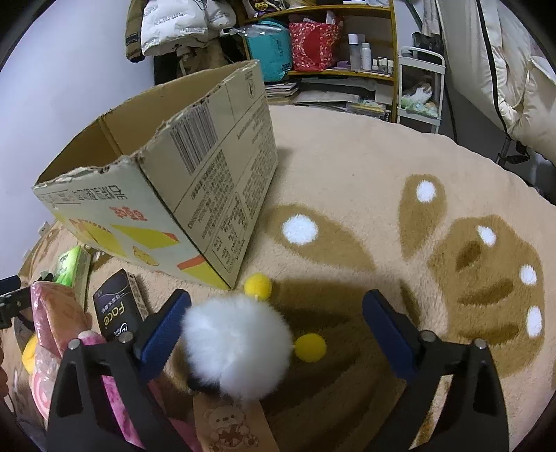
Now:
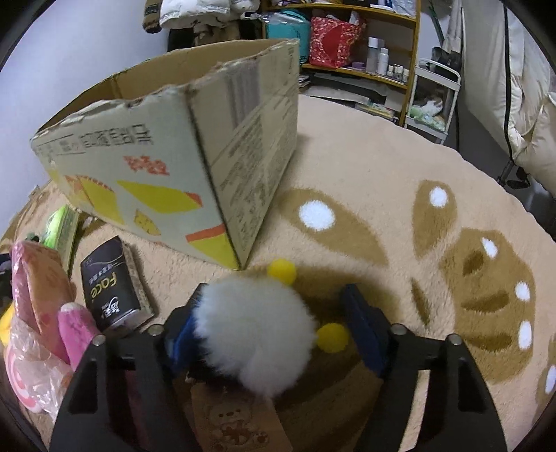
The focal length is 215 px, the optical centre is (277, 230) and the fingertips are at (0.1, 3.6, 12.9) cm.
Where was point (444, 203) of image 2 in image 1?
[431, 198]
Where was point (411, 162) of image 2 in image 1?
[398, 159]
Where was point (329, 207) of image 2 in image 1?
[312, 220]
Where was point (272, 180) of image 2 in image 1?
[253, 202]
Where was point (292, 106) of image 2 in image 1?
[263, 126]
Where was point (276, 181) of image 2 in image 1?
[258, 201]
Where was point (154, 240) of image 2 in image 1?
[155, 269]
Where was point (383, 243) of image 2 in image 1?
[368, 248]
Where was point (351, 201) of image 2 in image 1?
[334, 210]
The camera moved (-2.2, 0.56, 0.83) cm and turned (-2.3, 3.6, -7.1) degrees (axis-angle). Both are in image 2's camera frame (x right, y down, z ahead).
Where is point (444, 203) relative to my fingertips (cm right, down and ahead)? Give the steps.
In image 1: (431, 198)
Lens distortion: too large to triangulate
Depth by eye ~ 14.6 cm
Right of the camera ~ 14.7 cm
Down from the camera ~ -2.4 cm
Offset = (right, down, depth) - fingertips = (14.7, -2.4, 14.6) - (0.1, 3.6, 12.9) = (14.6, -6.0, 1.7) cm
Between the fingers? no
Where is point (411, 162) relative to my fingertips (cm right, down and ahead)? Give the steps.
In image 1: (398, 159)
Lens distortion: too large to triangulate
Depth by eye ~ 21.2 cm
Right of the camera ~ 16.2 cm
Down from the camera ~ -8.2 cm
Offset = (right, down, depth) - fingertips = (16.2, -8.2, 21.2) - (0.1, 3.6, 12.9) = (16.1, -11.8, 8.3) cm
Between the fingers? no
